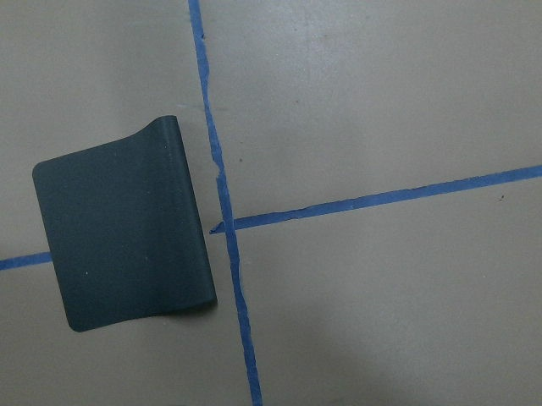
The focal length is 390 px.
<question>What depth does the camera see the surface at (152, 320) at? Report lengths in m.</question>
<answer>About 0.366 m.</answer>
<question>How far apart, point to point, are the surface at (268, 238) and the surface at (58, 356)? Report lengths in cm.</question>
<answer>About 23.0 cm.</answer>
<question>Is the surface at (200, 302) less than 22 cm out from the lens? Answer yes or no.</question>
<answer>No.</answer>
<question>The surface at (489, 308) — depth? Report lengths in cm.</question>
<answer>About 34.6 cm.</answer>
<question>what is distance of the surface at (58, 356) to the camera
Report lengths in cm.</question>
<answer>About 37.1 cm.</answer>
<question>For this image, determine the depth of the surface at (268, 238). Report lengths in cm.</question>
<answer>About 36.0 cm.</answer>
